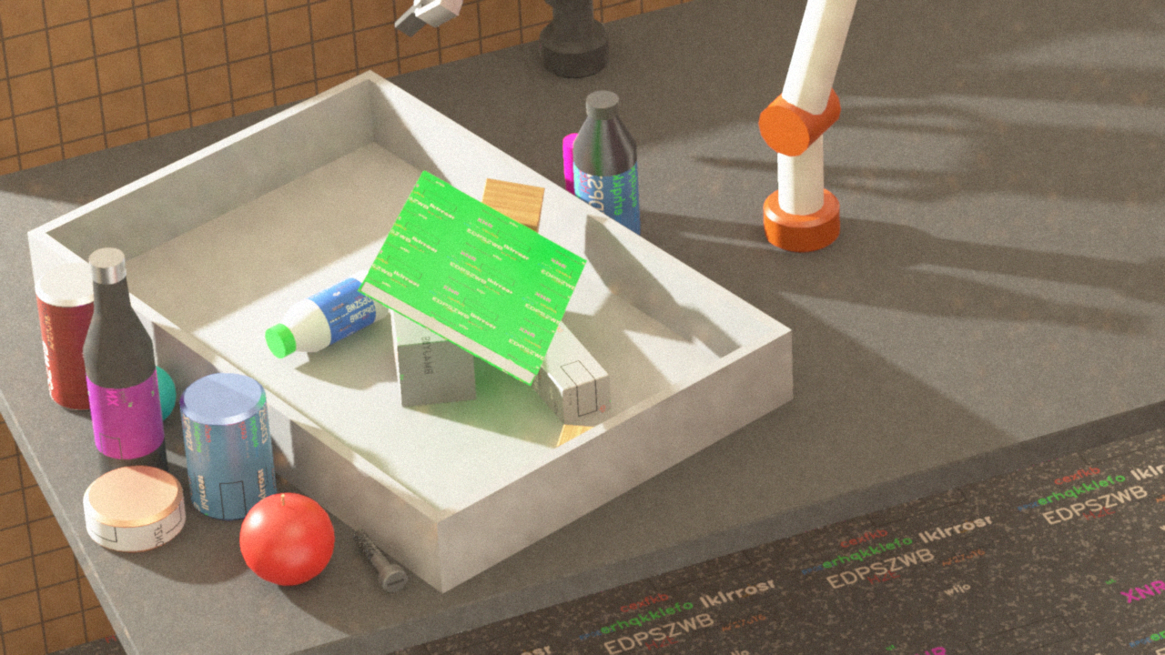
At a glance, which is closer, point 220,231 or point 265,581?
point 265,581

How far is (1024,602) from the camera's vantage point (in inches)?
187.69

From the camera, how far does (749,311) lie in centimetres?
397.5

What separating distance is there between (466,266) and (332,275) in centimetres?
26.1

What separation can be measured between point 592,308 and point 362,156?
13.73 inches

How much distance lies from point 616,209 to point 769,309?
0.563 feet

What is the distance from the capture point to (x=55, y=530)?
4689mm

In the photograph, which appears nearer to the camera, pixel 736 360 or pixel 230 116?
pixel 736 360

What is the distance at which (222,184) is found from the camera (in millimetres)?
4251

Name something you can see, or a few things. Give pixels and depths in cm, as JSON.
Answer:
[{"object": "book", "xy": [474, 277], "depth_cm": 394.1}, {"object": "can", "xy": [227, 445], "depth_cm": 383.3}]

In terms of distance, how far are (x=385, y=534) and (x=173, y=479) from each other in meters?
0.197

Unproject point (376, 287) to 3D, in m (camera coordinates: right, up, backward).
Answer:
(-0.176, 0.035, -3.844)

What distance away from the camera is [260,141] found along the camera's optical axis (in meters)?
4.260

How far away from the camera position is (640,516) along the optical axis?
386.4 cm

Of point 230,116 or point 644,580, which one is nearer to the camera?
point 230,116

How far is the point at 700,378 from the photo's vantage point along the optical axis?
3.896 m

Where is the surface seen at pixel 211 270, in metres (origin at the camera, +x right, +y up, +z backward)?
(-0.346, 0.053, -4.193)

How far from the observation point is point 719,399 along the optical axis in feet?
12.874
